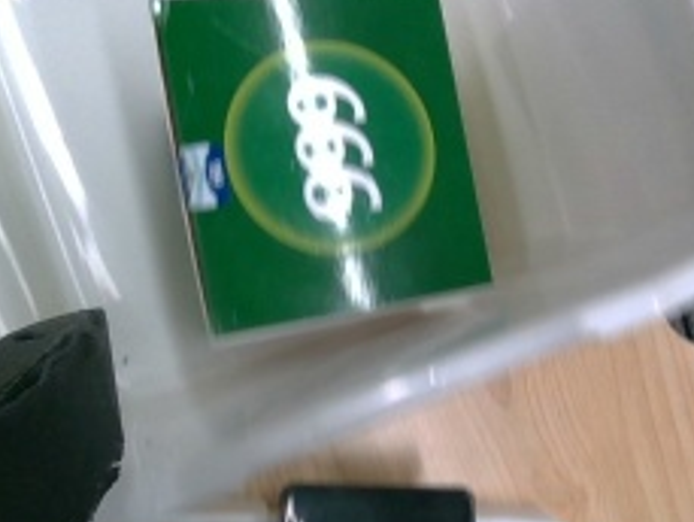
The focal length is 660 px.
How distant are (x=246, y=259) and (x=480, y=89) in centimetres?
14.3

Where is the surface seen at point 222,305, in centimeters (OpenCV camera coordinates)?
(-3.0, 1.1, 16.4)

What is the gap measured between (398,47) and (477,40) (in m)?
0.100

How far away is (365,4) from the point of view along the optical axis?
7.02 inches

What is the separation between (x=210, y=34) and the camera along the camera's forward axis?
0.561ft

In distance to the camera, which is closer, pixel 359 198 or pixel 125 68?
pixel 359 198

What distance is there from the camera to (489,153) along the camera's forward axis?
10.36 inches

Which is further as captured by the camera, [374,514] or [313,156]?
[374,514]

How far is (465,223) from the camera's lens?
175 millimetres

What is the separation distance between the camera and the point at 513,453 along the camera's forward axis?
255mm

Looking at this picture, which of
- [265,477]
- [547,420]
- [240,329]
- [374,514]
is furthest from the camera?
[547,420]

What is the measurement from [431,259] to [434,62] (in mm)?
54

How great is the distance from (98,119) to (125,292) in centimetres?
6.1

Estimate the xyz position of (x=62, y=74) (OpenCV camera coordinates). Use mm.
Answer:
(-99, -65, 238)

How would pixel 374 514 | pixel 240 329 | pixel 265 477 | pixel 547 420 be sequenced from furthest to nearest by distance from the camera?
pixel 547 420
pixel 265 477
pixel 374 514
pixel 240 329

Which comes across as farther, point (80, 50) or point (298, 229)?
point (80, 50)

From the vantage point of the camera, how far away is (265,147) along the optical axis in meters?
0.170

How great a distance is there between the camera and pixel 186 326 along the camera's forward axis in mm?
236

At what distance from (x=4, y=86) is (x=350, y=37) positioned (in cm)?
13.2

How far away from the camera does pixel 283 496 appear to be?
8.15 inches

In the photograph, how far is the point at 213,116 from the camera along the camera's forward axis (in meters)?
0.169

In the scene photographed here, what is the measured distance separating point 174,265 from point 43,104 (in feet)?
0.231

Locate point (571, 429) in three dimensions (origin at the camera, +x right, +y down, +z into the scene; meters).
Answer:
(0.091, 0.069, 0.260)
